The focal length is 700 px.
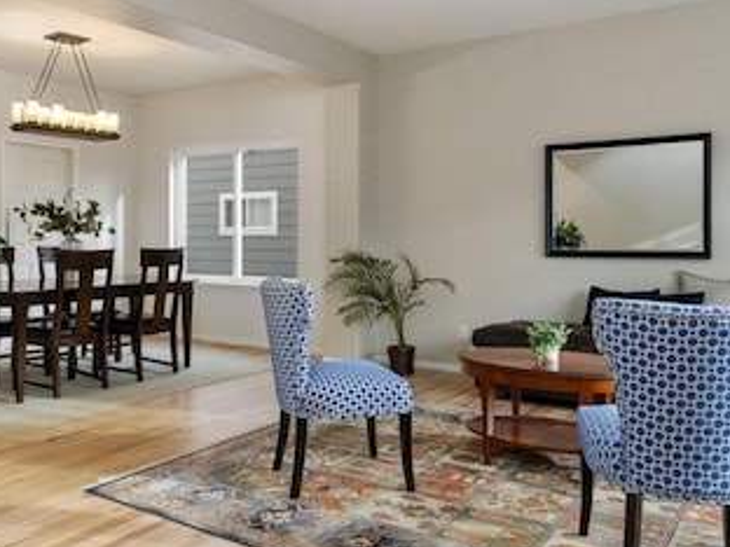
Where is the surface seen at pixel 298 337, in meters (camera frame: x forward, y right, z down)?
(2.96, -0.29, 0.27)

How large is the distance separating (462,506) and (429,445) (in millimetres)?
871

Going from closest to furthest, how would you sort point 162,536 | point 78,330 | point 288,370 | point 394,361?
point 162,536 → point 288,370 → point 78,330 → point 394,361

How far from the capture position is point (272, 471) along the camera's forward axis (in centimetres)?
325

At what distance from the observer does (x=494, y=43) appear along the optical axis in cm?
565

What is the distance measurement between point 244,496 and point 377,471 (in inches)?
26.6

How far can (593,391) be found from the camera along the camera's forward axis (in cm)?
316

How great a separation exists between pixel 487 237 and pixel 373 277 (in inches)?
38.8

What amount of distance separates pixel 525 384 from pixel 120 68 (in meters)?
5.18

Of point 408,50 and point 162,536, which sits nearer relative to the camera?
point 162,536

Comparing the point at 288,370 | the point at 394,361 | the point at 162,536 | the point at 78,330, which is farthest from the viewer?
the point at 394,361

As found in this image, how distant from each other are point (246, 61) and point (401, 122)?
155 cm

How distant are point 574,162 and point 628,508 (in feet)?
12.0

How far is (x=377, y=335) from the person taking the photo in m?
6.23

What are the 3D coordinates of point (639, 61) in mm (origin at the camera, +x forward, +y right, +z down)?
(5074, 1928, -1500)

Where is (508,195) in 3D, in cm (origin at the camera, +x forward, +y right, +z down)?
(563, 112, -62)

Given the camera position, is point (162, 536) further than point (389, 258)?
No

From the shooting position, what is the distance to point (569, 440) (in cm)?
335

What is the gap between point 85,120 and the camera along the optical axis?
5479mm

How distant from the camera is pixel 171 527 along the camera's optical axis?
2590 mm

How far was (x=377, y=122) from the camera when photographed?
6234 mm

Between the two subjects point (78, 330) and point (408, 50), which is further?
point (408, 50)

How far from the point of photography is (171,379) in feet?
17.4
